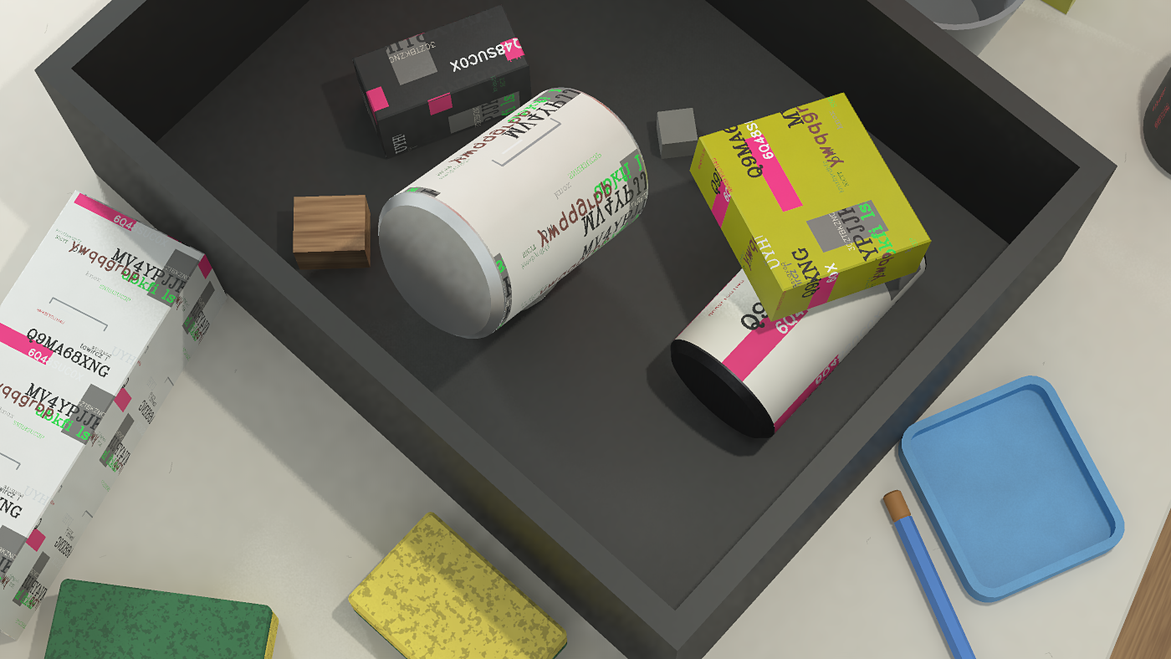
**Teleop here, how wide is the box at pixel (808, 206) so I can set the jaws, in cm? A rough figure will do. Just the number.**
8

